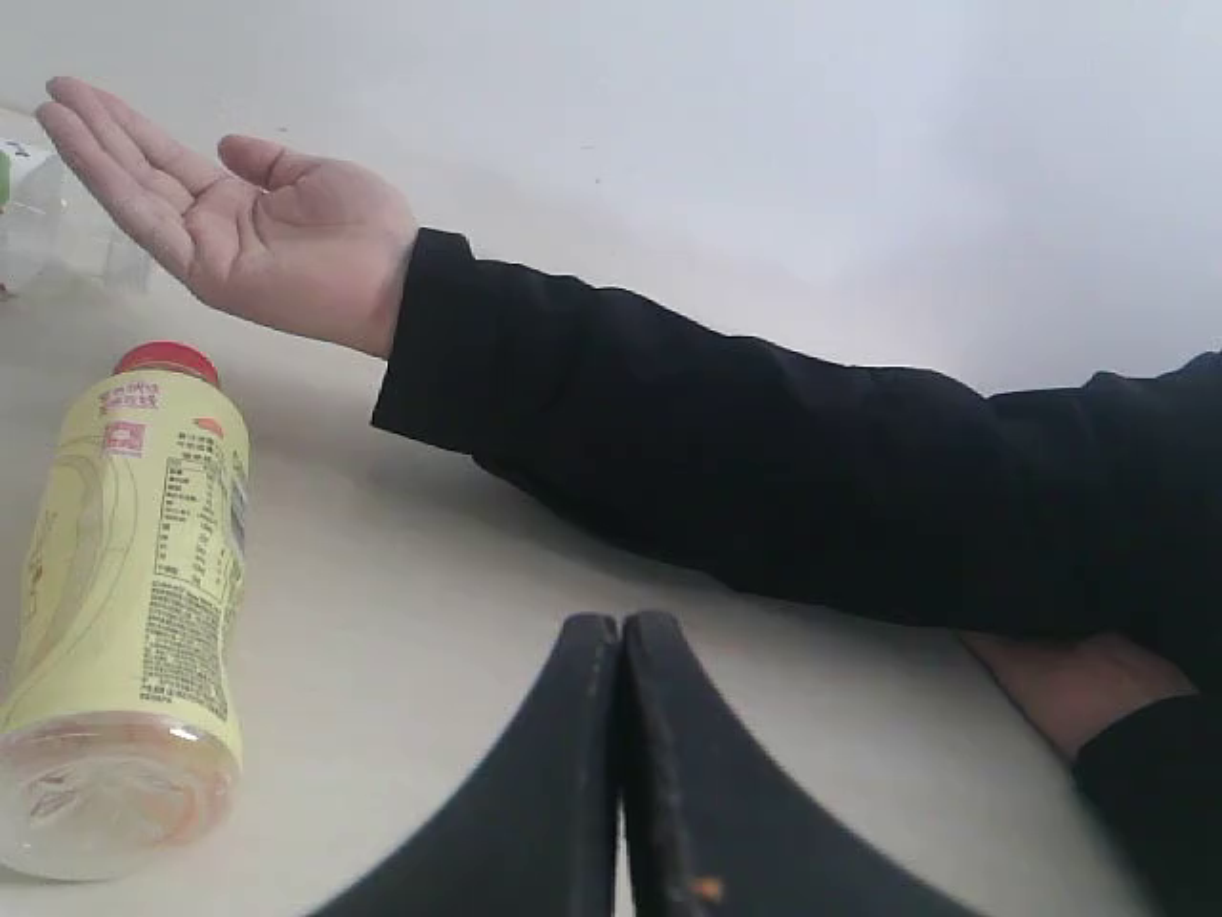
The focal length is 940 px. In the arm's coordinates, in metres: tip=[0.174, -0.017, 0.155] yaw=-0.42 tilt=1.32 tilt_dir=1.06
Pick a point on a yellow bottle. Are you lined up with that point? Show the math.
Yellow bottle: pixel (134, 572)
Going straight down, the gripper lands: below the image
Offset right in the image: about -0.093 m
Offset up in the image: about 0.115 m
Image right, in the arm's axes = (cos(yaw), sin(yaw)) = (cos(-0.42), sin(-0.42)) = (0.913, -0.408)
Image up, in the arm's axes = (-sin(yaw), cos(yaw)) = (0.408, 0.913)
Move = offset right * image right + offset up * image up = -0.093 * (0.913, -0.408) + 0.115 * (0.408, 0.913) = (-0.038, 0.143) m
New position = tip + move = (0.174, -0.017) + (-0.038, 0.143) = (0.136, 0.126) m
Distance to move = sqrt((-0.038)^2 + 0.143^2) = 0.148 m
Lined up (within 0.02 m)? 0.148 >= 0.02, so no
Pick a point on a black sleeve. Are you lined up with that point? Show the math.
Black sleeve: pixel (764, 459)
Going straight down, the gripper lands: below the image
Offset right in the image: about 0.110 m
Offset up in the image: about 0.225 m
Image right, in the arm's axes = (cos(yaw), sin(yaw)) = (cos(-0.42), sin(-0.42)) = (0.913, -0.408)
Image up, in the arm's axes = (-sin(yaw), cos(yaw)) = (0.408, 0.913)
Move = offset right * image right + offset up * image up = 0.110 * (0.913, -0.408) + 0.225 * (0.408, 0.913) = (0.192, 0.161) m
New position = tip + move = (0.174, -0.017) + (0.192, 0.161) = (0.366, 0.144) m
Distance to move = sqrt(0.192^2 + 0.161^2) = 0.251 m
Lined up (within 0.02 m)? 0.251 >= 0.02, so no
